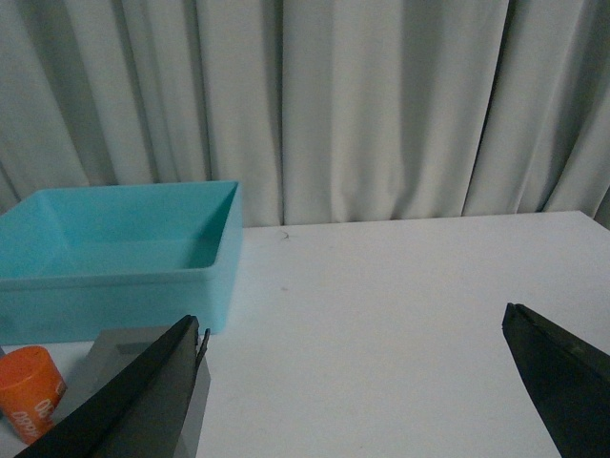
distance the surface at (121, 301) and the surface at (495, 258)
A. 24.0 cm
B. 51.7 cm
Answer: B
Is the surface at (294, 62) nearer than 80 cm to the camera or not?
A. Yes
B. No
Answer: A
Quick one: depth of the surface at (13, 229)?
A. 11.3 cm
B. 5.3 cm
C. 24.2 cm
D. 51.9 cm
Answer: D
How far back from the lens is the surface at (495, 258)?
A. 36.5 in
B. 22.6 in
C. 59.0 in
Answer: B
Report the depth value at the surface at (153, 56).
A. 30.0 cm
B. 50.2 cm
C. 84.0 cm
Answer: B
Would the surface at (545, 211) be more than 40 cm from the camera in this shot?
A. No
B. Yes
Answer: B
